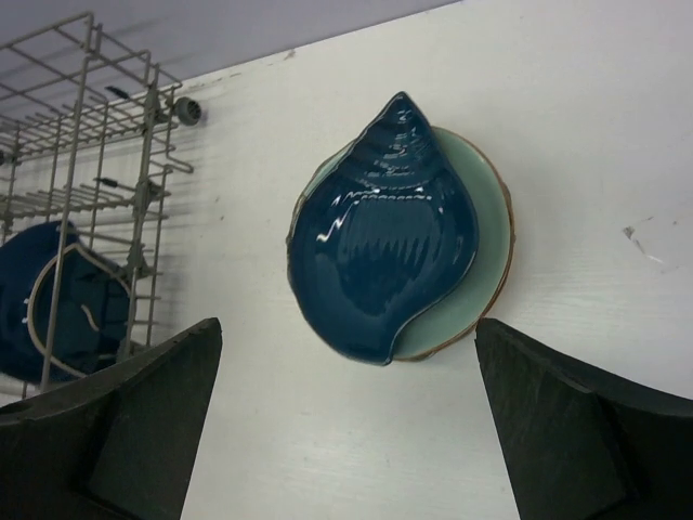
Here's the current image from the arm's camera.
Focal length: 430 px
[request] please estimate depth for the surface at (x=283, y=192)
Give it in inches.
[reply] ~19 inches
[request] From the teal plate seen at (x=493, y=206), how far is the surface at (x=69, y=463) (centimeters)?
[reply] ~30 centimeters
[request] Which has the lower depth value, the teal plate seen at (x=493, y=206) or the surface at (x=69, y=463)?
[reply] the surface at (x=69, y=463)
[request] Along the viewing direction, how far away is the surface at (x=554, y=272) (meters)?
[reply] ~0.36 meters
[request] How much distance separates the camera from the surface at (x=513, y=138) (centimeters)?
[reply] ~39 centimeters
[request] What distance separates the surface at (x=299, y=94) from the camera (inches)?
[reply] ~20 inches
